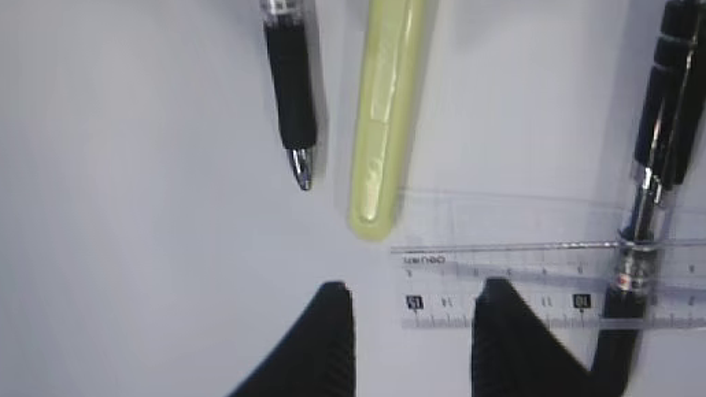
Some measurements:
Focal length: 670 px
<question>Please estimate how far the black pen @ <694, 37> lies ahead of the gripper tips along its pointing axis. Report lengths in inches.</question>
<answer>About 2.3 in.</answer>
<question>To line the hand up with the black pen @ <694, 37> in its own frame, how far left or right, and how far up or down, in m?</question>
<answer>0.070 m to the right; 0.032 m up.</answer>
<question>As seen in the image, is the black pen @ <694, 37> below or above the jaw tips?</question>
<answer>Above.</answer>
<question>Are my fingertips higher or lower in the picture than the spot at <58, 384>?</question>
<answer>Higher.</answer>
